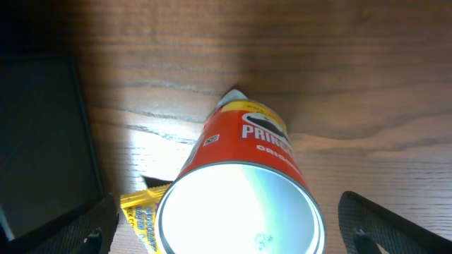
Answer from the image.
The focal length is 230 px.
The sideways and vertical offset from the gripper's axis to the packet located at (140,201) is 72 mm to the left and 68 mm down.
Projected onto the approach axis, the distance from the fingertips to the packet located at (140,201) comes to 78 mm.
